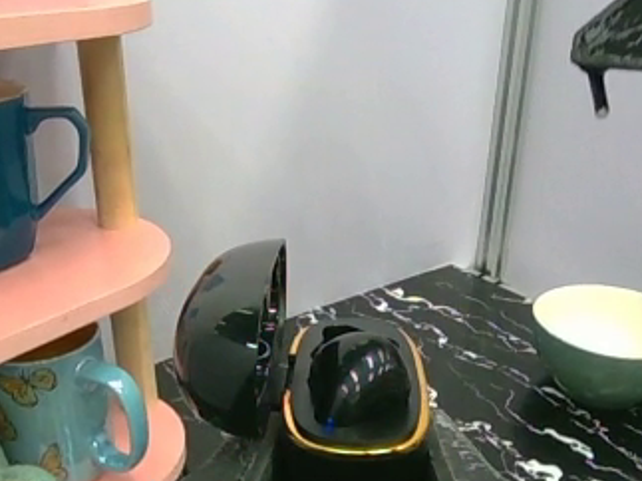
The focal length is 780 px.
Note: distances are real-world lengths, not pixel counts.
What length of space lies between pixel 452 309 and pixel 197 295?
2.676 feet

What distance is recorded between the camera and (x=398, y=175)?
36.41 inches

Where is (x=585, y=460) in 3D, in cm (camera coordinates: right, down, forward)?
(22.9, 19.0, 64.4)

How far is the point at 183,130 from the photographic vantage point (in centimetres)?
72.7

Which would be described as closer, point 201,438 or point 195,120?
point 201,438

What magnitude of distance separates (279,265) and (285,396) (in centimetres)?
2.1

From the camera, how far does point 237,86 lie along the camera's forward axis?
748mm

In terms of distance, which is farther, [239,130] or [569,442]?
[239,130]

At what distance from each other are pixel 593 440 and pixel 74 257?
0.463 metres

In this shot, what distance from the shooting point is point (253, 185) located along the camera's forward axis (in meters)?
0.795

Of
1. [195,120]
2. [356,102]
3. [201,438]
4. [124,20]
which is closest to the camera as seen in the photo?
[124,20]

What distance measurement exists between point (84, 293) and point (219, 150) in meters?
0.297

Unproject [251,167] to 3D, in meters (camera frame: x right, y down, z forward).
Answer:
(-0.068, -0.070, 0.786)

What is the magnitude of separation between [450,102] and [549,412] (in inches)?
15.78

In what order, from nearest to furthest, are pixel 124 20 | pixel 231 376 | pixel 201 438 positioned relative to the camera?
pixel 231 376
pixel 124 20
pixel 201 438

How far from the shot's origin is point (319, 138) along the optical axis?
2.716 feet

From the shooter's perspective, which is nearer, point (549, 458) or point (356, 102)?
point (549, 458)

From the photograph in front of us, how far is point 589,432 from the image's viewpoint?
682 mm

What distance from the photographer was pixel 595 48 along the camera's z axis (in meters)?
0.312

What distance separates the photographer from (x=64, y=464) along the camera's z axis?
541 mm

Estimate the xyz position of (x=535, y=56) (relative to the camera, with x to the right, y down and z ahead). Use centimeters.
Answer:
(25.8, -21.9, 94.6)

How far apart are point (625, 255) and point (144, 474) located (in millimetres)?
609

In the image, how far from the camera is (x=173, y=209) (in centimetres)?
74.4
